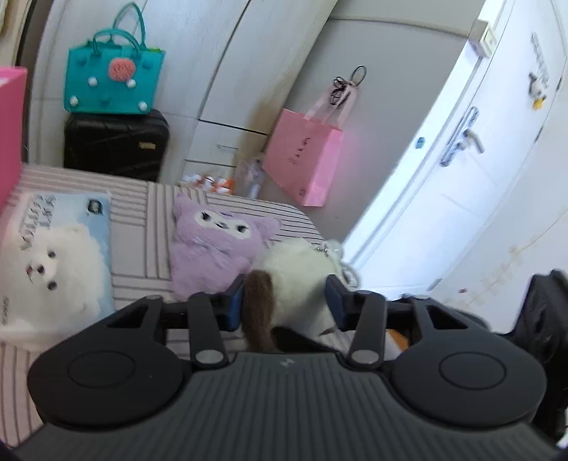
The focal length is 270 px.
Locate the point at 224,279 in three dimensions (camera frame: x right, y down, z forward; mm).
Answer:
(-44, 44, 184)

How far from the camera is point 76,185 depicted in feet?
0.671

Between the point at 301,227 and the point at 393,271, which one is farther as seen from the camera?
the point at 393,271

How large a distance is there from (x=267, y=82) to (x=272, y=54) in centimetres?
12.2

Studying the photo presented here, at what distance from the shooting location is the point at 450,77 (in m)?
0.519

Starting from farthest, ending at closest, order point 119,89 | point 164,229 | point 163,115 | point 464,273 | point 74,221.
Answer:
point 464,273 > point 163,115 > point 119,89 > point 164,229 > point 74,221

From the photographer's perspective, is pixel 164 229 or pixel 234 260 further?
pixel 164 229

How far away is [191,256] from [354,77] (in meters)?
0.860

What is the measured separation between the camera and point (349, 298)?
4.46 inches

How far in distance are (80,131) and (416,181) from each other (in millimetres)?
986

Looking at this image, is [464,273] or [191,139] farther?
[464,273]

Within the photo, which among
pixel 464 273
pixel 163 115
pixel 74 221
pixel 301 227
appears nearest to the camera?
pixel 74 221

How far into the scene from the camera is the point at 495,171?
88.2 cm

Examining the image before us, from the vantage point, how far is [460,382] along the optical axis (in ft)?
0.140

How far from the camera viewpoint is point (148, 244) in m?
0.205

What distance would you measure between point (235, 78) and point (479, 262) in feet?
5.056

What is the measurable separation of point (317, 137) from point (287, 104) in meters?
0.396

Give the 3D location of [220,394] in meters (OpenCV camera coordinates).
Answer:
(-0.013, 0.036, 0.044)

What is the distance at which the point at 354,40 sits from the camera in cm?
81.1

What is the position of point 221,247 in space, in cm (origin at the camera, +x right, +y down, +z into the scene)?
(-4.9, 2.2, 19.8)

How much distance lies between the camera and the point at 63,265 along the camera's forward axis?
0.409 ft

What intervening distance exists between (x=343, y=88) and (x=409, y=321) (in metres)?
0.847

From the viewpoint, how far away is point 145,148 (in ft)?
2.331
